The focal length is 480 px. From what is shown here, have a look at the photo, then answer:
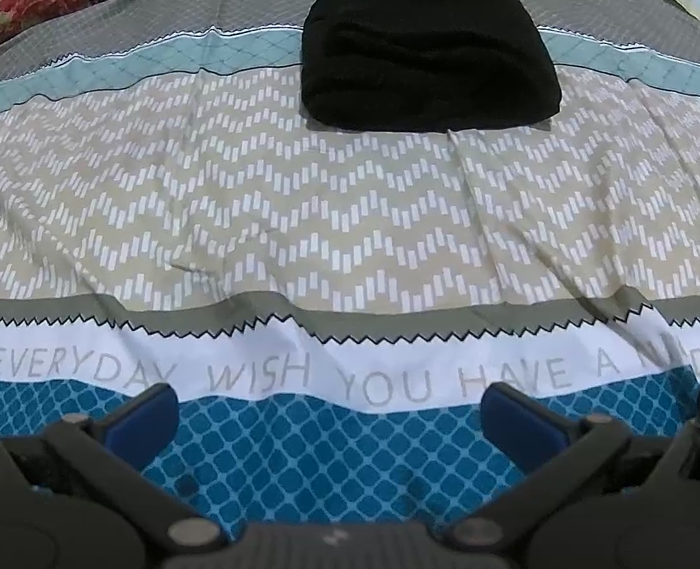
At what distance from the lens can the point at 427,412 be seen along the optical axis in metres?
0.242

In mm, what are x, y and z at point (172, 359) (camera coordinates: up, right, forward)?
(-43, -100, 258)

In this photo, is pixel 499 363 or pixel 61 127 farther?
pixel 61 127

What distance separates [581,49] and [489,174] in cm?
25.3

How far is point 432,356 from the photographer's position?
0.856 feet

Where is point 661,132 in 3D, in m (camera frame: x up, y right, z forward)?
(0.140, 0.293, 0.367)

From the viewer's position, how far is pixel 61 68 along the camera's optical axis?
45.4cm

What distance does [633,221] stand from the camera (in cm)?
29.9

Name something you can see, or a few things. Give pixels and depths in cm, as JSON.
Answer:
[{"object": "black pants", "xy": [428, 55], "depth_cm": 33.6}]

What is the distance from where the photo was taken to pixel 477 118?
1.202ft

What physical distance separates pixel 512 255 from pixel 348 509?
18.6 cm

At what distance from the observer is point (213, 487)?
0.213 m

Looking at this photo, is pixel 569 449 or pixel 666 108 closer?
pixel 569 449

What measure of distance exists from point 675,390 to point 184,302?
0.987 ft

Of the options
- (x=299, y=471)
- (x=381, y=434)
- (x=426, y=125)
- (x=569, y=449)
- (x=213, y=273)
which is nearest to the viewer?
(x=569, y=449)

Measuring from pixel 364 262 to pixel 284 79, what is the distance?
0.717 ft

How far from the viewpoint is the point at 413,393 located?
25.0 cm

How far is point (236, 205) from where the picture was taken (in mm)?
322
